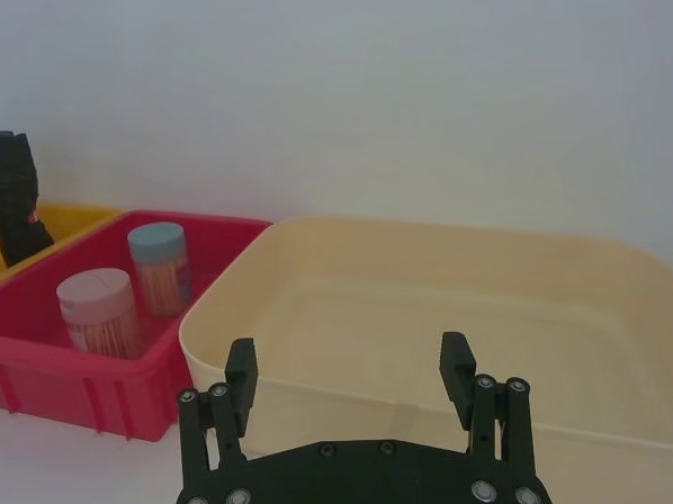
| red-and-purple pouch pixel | red-and-purple pouch not found |
